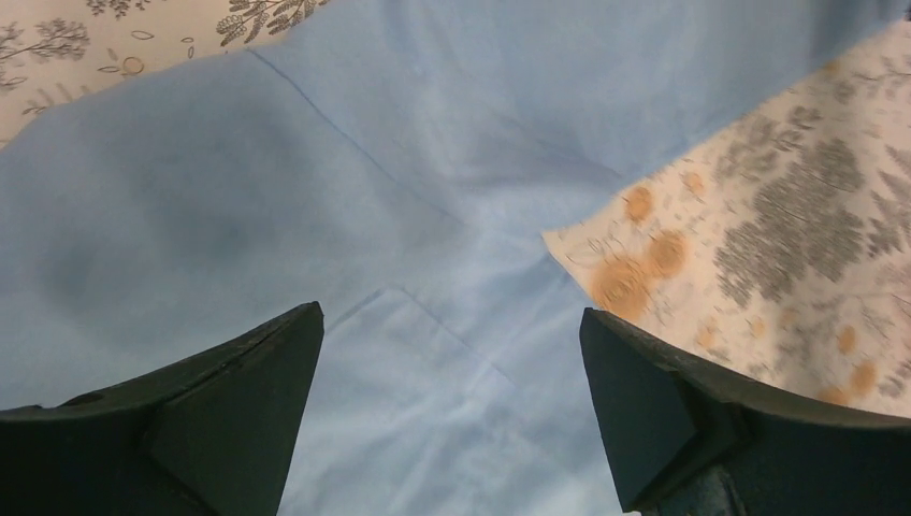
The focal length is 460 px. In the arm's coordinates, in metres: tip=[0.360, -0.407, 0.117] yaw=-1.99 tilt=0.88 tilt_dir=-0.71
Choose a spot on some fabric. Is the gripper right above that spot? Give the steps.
Fabric: pixel (343, 167)
Going straight down, the gripper lands at: (393, 290)
Gap right in the picture ≈ -0.025 m
Gap up in the picture ≈ 0.063 m
Picture right, in the arm's axes = (cos(yaw), sin(yaw)) = (cos(-1.99), sin(-1.99)) = (-0.407, -0.913)
Picture up, in the arm's axes = (-sin(yaw), cos(yaw)) = (0.913, -0.407)
Move = gap right × picture right + gap up × picture up = -0.025 × (-0.407, -0.913) + 0.063 × (0.913, -0.407) = (0.068, -0.003) m
New position = tip + move = (0.360, -0.407) + (0.068, -0.003) = (0.428, -0.410) m
Length of the move = √(0.068² + (-0.003)²) = 0.068 m
Lined up (within 0.02 m)? 0.068 ≥ 0.02, so no
